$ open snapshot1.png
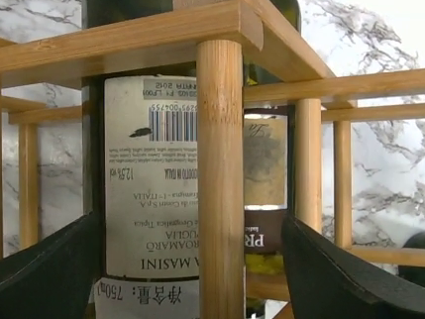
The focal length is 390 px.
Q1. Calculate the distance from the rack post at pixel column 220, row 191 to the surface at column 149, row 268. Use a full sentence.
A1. A string stretched from the rack post at pixel column 220, row 191 to the surface at column 149, row 268 would measure 5.8 centimeters.

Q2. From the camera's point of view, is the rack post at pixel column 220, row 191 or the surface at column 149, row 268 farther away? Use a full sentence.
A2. Between the rack post at pixel column 220, row 191 and the surface at column 149, row 268, the one that lies farther from the camera is the surface at column 149, row 268.

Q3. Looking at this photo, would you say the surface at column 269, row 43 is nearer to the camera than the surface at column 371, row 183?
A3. Yes

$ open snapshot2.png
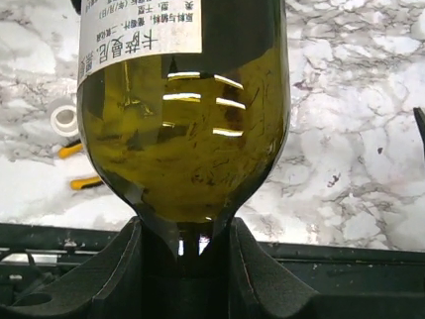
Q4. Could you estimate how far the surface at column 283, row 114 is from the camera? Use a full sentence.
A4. In camera coordinates, the surface at column 283, row 114 has a depth of 12.7 centimeters.

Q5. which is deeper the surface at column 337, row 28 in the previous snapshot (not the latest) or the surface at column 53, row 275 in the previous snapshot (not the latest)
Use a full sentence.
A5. Seen from the camera, of the surface at column 337, row 28 in the previous snapshot (not the latest) and the surface at column 53, row 275 in the previous snapshot (not the latest) the further one is the surface at column 337, row 28 in the previous snapshot (not the latest).

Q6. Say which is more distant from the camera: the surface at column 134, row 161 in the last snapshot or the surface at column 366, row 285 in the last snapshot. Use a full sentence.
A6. Comparing how far the surface at column 134, row 161 in the last snapshot and the surface at column 366, row 285 in the last snapshot are from the camera, the farther is the surface at column 366, row 285 in the last snapshot.

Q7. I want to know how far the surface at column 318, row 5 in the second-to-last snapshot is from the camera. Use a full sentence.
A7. Measured from the camera, the surface at column 318, row 5 in the second-to-last snapshot is 39.6 centimeters away.

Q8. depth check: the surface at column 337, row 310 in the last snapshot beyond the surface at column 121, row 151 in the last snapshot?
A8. No

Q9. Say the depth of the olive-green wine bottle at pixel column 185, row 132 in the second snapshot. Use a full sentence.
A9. Measured from the camera, the olive-green wine bottle at pixel column 185, row 132 in the second snapshot is 10.8 centimeters away.

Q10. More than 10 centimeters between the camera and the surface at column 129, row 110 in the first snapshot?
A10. Yes

